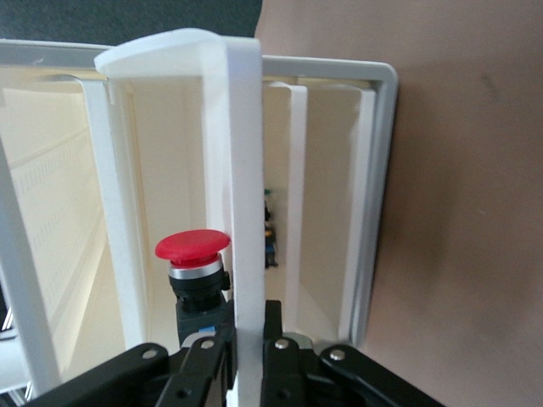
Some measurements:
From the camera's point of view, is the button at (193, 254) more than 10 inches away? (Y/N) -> N
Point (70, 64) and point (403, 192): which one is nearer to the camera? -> Point (70, 64)
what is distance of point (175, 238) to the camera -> 7.4 inches
